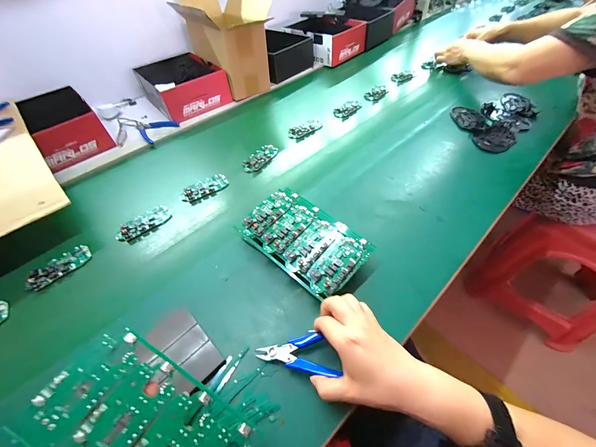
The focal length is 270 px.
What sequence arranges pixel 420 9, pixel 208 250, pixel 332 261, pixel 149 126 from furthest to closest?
pixel 420 9, pixel 149 126, pixel 208 250, pixel 332 261

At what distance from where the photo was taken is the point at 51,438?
0.694 feet

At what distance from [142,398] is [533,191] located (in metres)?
1.01

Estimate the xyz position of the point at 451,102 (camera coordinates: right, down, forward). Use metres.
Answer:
(0.409, -0.321, 0.711)

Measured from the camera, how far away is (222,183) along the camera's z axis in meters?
0.56

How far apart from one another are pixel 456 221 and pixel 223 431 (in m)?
0.47

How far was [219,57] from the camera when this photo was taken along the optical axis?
2.266 ft

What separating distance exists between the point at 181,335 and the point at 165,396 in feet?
0.33

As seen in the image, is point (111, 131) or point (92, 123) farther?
point (111, 131)

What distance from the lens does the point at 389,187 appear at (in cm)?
52.6

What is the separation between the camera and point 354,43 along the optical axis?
34.92 inches

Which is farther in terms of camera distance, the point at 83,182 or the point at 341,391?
the point at 83,182

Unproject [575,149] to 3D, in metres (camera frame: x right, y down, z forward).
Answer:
(0.708, -0.190, 0.681)

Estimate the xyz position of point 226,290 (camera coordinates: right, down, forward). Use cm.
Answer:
(-10.6, 10.0, 39.5)

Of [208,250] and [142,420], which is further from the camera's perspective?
[208,250]

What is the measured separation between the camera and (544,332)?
99.7cm

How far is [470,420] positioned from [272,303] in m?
0.25

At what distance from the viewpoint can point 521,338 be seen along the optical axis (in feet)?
3.14

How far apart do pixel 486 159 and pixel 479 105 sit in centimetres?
21.5

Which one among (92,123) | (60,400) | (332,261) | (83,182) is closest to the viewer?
(60,400)

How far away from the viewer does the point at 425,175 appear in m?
0.54

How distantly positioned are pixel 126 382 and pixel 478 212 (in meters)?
0.56

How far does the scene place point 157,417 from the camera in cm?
23.8
